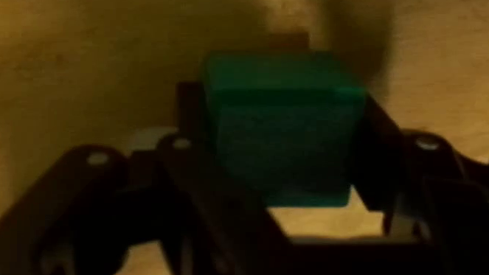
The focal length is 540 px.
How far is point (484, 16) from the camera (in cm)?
18.2
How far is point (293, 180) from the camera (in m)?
0.152
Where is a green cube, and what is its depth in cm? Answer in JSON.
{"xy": [285, 79], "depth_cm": 15.0}
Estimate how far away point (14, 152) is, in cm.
18.9
